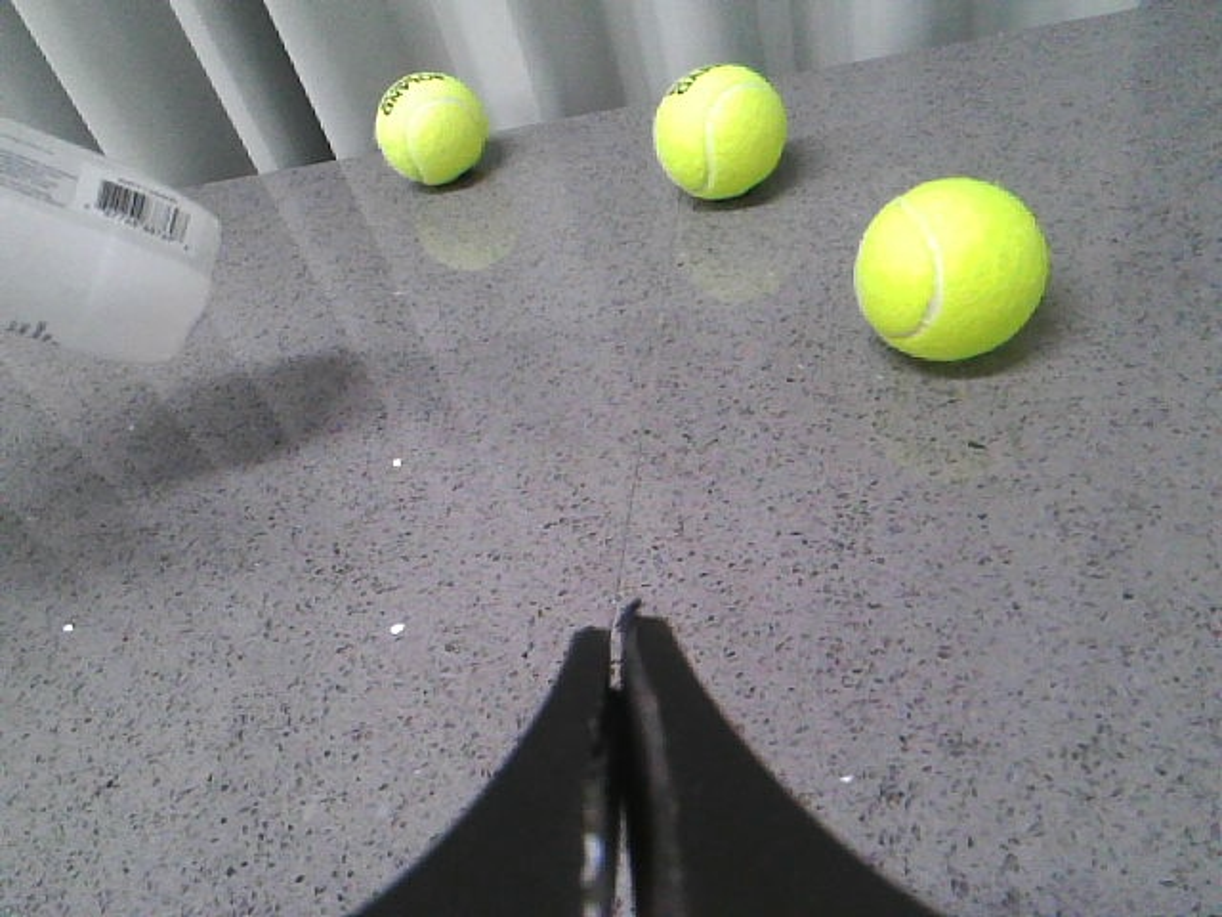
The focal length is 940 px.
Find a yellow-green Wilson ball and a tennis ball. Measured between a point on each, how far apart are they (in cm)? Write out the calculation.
Yellow-green Wilson ball: at (430, 125), depth ≈ 56.2 cm
Tennis ball: at (951, 258), depth ≈ 32.7 cm
Gap across the image ≈ 25.6 cm
Depth gap = 56.2 − 32.7 = 23.5 cm
Total distance = √(gap across the image² + depth gap²) = √(25.6² + 23.5²) = 34.8 cm
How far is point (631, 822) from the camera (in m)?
0.095
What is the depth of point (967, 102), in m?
0.515
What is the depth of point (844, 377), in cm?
37.2
